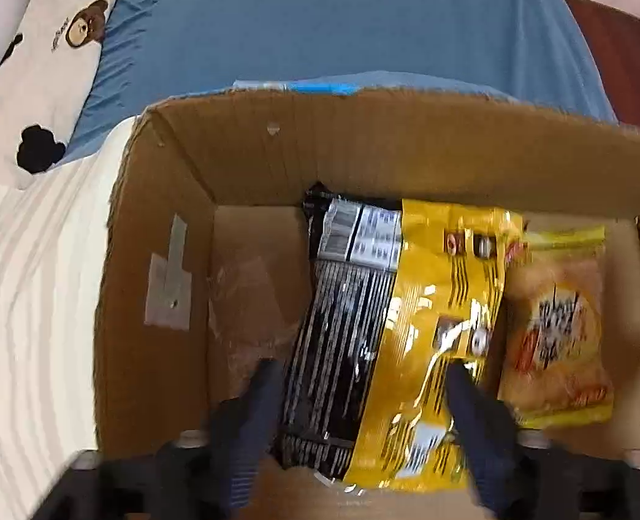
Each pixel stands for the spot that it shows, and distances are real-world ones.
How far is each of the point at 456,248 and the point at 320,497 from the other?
161 mm

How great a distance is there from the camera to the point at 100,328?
114 mm

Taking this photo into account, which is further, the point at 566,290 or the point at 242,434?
the point at 566,290

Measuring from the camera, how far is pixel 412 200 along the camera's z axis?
0.633 ft

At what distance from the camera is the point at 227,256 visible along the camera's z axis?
8.70 inches

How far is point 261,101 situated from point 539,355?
18.6 cm

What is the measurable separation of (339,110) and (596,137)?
11.8cm

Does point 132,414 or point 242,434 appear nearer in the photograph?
point 242,434

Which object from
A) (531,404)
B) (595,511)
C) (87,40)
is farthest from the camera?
(87,40)

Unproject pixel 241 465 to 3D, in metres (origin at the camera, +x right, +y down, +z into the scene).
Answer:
(-0.020, 0.048, 0.079)

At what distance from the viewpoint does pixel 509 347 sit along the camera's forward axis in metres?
0.186

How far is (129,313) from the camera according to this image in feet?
0.430

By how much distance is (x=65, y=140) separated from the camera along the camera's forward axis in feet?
2.138

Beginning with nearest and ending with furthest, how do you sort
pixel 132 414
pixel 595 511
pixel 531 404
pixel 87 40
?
pixel 595 511
pixel 132 414
pixel 531 404
pixel 87 40

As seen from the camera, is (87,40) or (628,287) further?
(87,40)

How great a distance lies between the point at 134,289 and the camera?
5.32 inches

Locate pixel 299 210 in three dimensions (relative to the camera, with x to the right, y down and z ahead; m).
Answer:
(-0.012, -0.030, 0.223)

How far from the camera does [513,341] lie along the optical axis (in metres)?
0.184

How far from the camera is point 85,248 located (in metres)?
0.222

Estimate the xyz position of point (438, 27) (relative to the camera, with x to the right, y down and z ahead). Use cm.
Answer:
(22.8, -47.4, 63.2)

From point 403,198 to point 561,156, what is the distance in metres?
0.091

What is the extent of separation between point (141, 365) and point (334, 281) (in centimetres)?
9.6

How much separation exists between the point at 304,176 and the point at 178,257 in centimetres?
7.4
